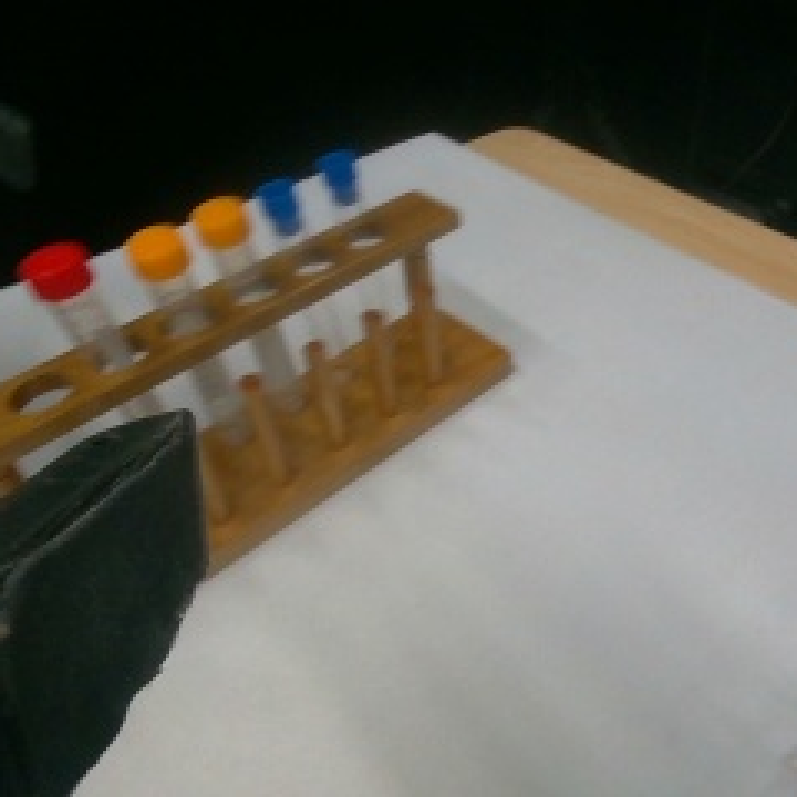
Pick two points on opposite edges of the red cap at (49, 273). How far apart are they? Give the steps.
True span ≈ 2.0 cm
Endpoints: (26, 279), (87, 264)
Span in pixels = √((87 - 26)² + (279 - 264)²) = 63 px
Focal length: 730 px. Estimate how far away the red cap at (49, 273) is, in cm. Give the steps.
Depth = focal length × true span / span in pixels = 730 × 2.0 / 63 = 23.2 cm
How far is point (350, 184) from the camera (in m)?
0.317
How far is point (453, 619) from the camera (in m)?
0.282
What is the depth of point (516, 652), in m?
0.270
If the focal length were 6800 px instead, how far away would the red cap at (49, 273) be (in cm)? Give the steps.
Depth = focal length × true span / span in pixels = 6800 × 2.0 / 63 = 215.9 cm
